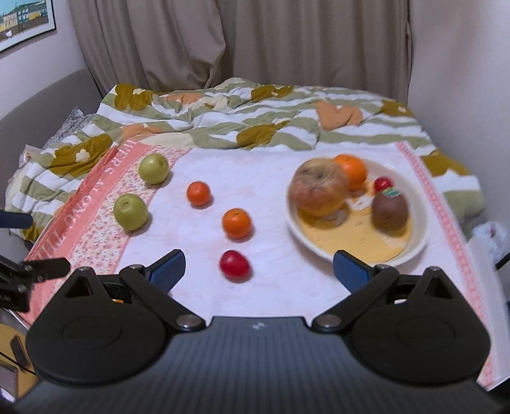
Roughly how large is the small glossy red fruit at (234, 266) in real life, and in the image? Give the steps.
True size ≈ 4.1 cm
Opposite edges: (222, 254), (248, 280)
Size in the image = √((248 - 222)² + (280 - 254)²) = 37 px
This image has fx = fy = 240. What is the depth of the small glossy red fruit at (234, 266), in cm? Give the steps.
Distance = focal length · true size / size in the image = 240 · 4.1 / 37 = 26.6 cm
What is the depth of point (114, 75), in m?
1.340
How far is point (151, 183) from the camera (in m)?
0.390
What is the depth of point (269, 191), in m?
0.361
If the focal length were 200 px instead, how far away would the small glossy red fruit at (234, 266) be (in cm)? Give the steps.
Distance = focal length · true size / size in the image = 200 · 4.1 / 37 = 22.2 cm
